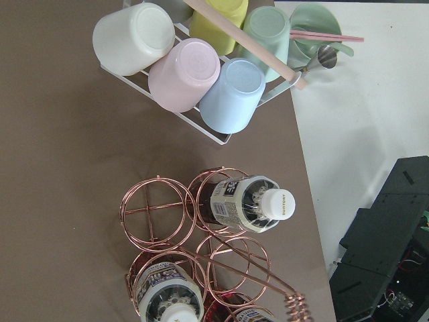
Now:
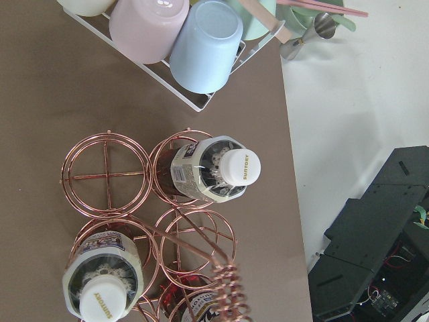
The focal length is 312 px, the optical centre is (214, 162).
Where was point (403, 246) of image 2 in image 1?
[414, 250]
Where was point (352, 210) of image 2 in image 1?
[364, 219]
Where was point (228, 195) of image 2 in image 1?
[265, 226]
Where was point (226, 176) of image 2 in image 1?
[268, 213]
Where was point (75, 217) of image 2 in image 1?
[122, 249]
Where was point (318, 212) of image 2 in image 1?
[332, 223]
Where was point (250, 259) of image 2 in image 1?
[277, 274]
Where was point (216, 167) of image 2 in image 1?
[257, 204]
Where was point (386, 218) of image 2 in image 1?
[396, 226]
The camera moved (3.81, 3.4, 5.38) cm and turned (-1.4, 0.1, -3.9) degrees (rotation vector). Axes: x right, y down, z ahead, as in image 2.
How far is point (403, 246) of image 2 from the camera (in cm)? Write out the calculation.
Match in image 1: (414, 250)
Lens distortion: small
With the camera's turn undone = (414, 250) rotated by (1.4, -0.1, 3.9) degrees = (406, 255)
Parallax in y = 255 - 246 = 9 px, too small to triangulate
Estimated depth ≈ 56.5 cm
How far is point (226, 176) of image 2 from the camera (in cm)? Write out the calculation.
Match in image 1: (268, 213)
Lens distortion: small
With the camera's turn undone = (268, 213) rotated by (1.4, -0.1, 3.9) degrees = (264, 209)
Parallax in x = 264 - 226 = 38 px
Pixels from centre = 264 - 214 = 50 px
Depth = (focal length × move right - pixels from centre × move ahead) / parallax = (312 × 3.81 - 50 × 5.38) / 38 = (1188.72 - 269) / 38 = 919.72 / 38 = 24.2 cm
